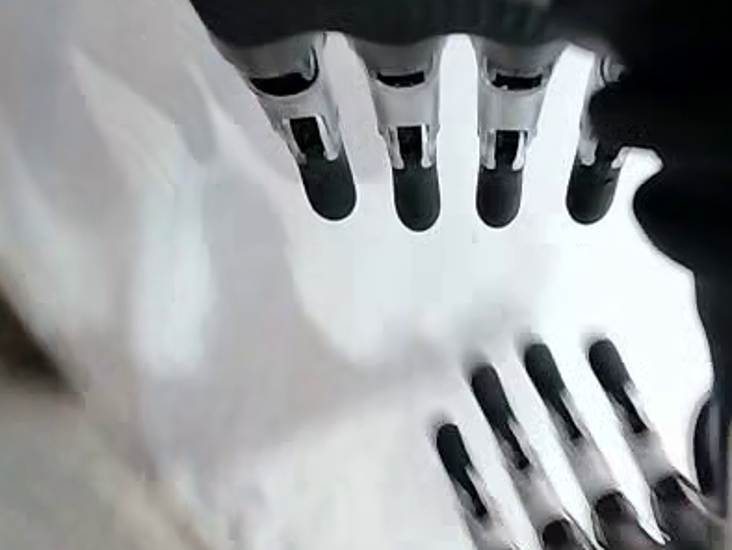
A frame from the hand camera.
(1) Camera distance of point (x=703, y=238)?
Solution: 83 mm
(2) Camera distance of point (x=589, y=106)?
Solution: 90 mm
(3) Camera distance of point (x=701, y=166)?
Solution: 77 mm
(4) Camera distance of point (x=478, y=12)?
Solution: 93 mm
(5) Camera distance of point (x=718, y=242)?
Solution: 80 mm
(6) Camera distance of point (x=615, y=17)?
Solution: 77 mm
